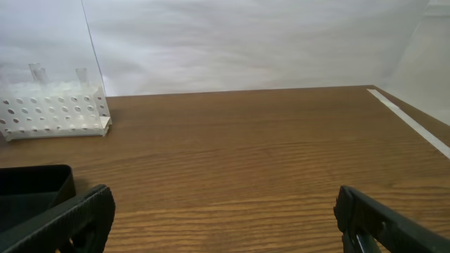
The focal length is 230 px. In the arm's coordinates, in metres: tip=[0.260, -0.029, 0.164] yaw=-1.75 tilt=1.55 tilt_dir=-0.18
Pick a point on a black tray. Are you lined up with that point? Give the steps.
Black tray: at (31, 186)
Going straight down, the gripper lands: below the picture
Error right in the picture ≈ -0.267 m
Error up in the picture ≈ 0.159 m
Picture right, in the arm's axes = (cos(yaw), sin(yaw)) = (cos(-1.75), sin(-1.75)) = (-0.178, -0.984)
Picture up, in the arm's axes = (-sin(yaw), cos(yaw)) = (0.984, -0.178)
Move = error right * picture right + error up * picture up = -0.267 * (-0.178, -0.984) + 0.159 * (0.984, -0.178) = (0.204, 0.234) m
Goal = tip + move = (0.260, -0.029) + (0.204, 0.234) = (0.464, 0.205) m
Length of the move = sqrt(0.204^2 + 0.234^2) = 0.310 m
Lined up (within 0.02 m)? 0.310 >= 0.02, so no
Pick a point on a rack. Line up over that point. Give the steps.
Rack: at (52, 112)
Going straight down, the gripper lands: below the picture
Error right in the picture ≈ -0.308 m
Error up in the picture ≈ 0.291 m
Picture right, in the arm's axes = (cos(yaw), sin(yaw)) = (cos(-1.75), sin(-1.75)) = (-0.178, -0.984)
Picture up, in the arm's axes = (-sin(yaw), cos(yaw)) = (0.984, -0.178)
Move = error right * picture right + error up * picture up = -0.308 * (-0.178, -0.984) + 0.291 * (0.984, -0.178) = (0.341, 0.251) m
Goal = tip + move = (0.260, -0.029) + (0.341, 0.251) = (0.601, 0.222) m
Length of the move = sqrt(0.341^2 + 0.251^2) = 0.423 m
Lined up to begin with (within 0.02 m)? 0.423 >= 0.02, so no
